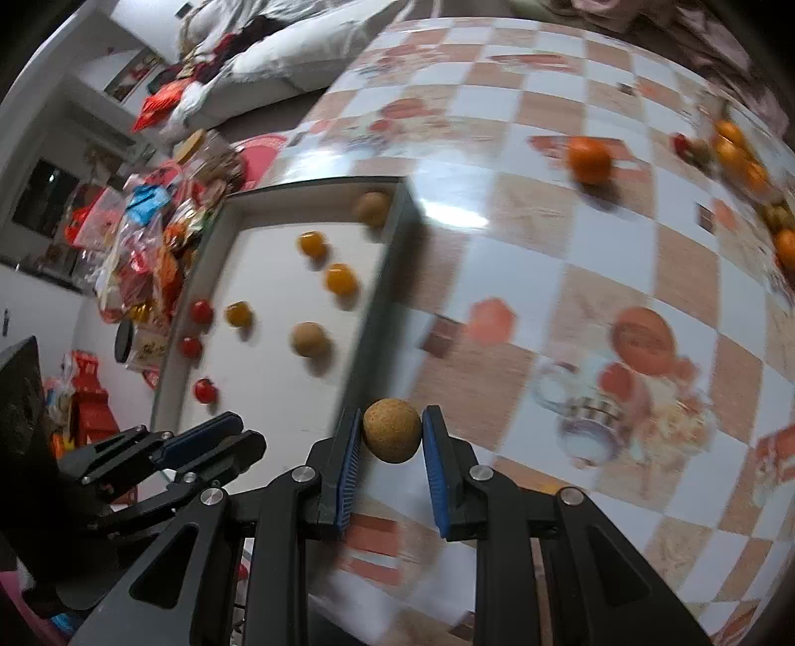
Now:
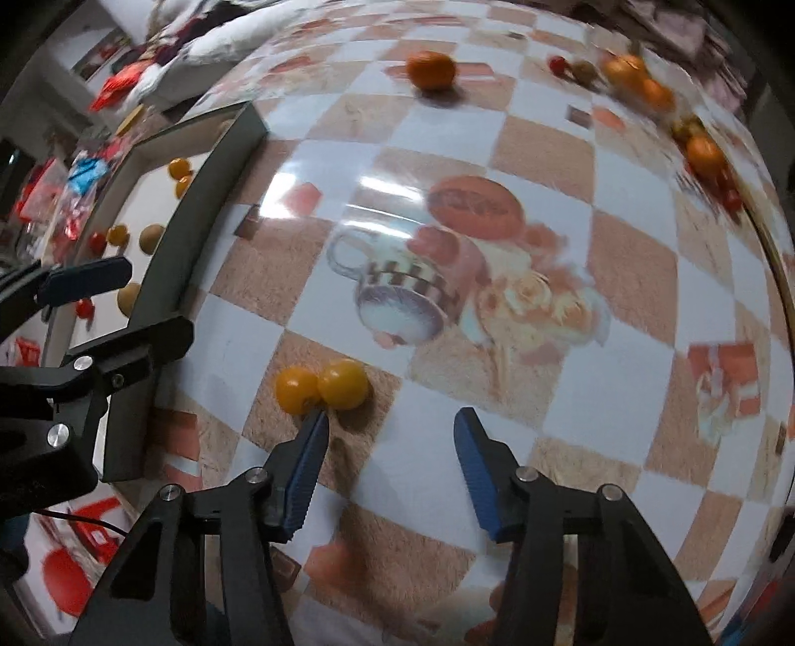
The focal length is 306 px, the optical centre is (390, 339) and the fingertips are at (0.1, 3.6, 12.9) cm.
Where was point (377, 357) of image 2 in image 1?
[573, 476]
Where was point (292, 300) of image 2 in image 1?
[502, 429]
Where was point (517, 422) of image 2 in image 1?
[652, 510]
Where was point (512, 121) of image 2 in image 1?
[662, 232]
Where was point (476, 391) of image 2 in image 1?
[633, 494]
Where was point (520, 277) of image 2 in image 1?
[670, 408]
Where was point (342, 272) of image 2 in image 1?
[546, 406]
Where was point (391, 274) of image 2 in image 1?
[587, 409]
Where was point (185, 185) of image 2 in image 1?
[338, 277]
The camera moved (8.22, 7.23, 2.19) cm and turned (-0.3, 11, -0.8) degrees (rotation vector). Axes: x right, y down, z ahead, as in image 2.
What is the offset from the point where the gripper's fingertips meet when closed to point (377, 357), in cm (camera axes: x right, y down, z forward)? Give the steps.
Same point in image 1: (573, 476)
Lens distortion: too large to triangulate
Estimated depth ≈ 13.7 cm
Right of the camera = (x − centre x) × depth / focal length = (377 − 390) × 13.7 / 306 = -0.6 cm
Down from the camera = (y − centre y) × depth / focal length = (357 − 339) × 13.7 / 306 = 0.8 cm
From the fingertips = (right, down, depth) − fingertips = (-0.6, 0.8, 13.7) − (0.1, 3.6, 12.9) = (-0.7, -2.8, 0.8) cm
Would closing now pinch that exact spot? no
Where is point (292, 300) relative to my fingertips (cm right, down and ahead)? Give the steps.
Same point in image 1: (502, 429)
Lens distortion: too large to triangulate
Estimated depth ≈ 15.2 cm
Right of the camera = (x − centre x) × depth / focal length = (292 − 390) × 15.2 / 306 = -4.9 cm
Down from the camera = (y − centre y) × depth / focal length = (300 − 339) × 15.2 / 306 = -1.9 cm
From the fingertips = (right, down, depth) − fingertips = (-4.9, -1.9, 15.2) − (0.1, 3.6, 12.9) = (-5.0, -5.5, 2.3) cm
Would closing now pinch that exact spot? no
